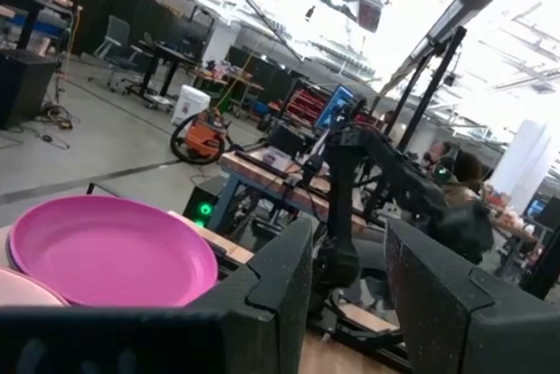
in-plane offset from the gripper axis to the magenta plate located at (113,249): 23.7 centimetres left; 16.3 centimetres down
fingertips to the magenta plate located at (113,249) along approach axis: 25.1 centimetres
